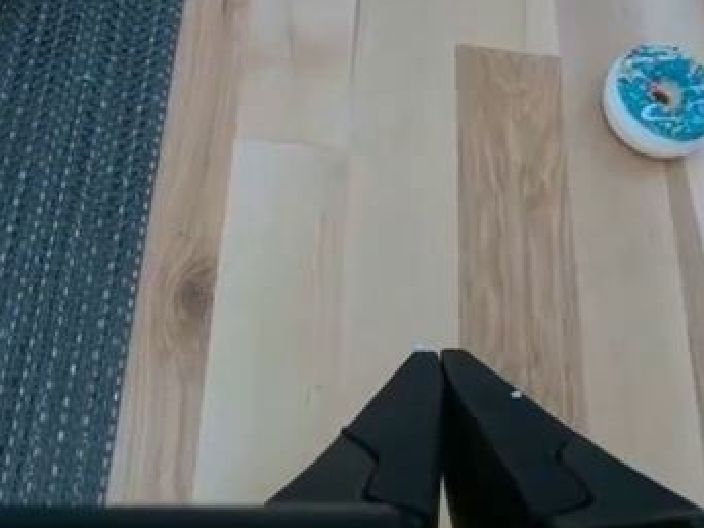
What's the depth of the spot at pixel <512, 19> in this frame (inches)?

11.4

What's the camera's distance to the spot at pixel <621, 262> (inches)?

10.0

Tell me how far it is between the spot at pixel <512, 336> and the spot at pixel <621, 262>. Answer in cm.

5.6

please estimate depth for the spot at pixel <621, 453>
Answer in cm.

22.9

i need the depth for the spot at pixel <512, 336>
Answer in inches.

9.4

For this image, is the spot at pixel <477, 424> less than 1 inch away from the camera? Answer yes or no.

No.

